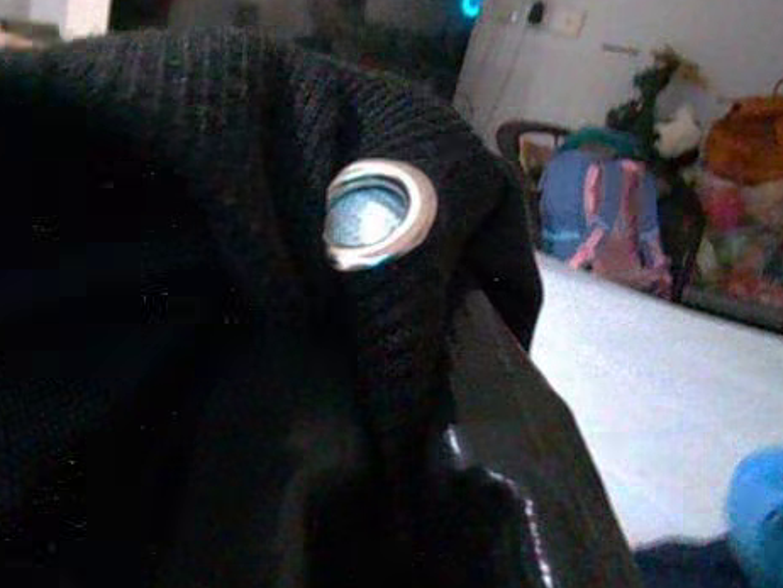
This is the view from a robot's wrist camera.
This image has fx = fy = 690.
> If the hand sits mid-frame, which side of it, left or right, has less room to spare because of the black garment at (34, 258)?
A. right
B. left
B
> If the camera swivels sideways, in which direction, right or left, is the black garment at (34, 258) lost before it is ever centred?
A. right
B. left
A
